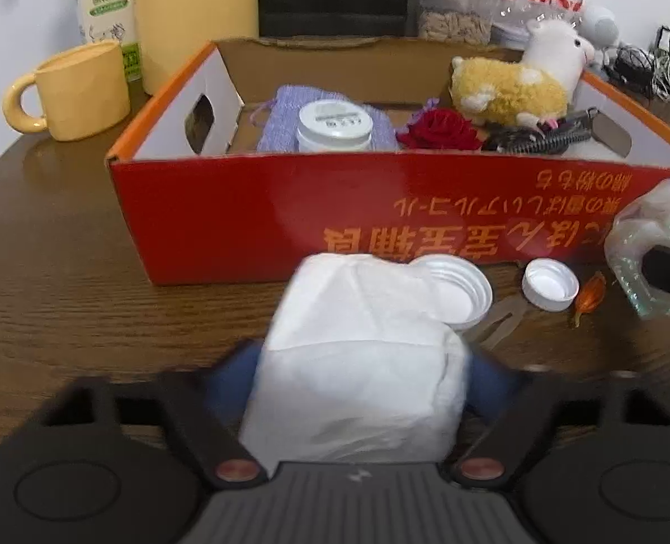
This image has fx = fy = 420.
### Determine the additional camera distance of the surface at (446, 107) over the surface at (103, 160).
around 64 mm

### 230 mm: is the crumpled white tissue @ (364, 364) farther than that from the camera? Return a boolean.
false

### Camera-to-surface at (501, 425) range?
around 72 mm

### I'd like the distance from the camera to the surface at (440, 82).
around 350 mm

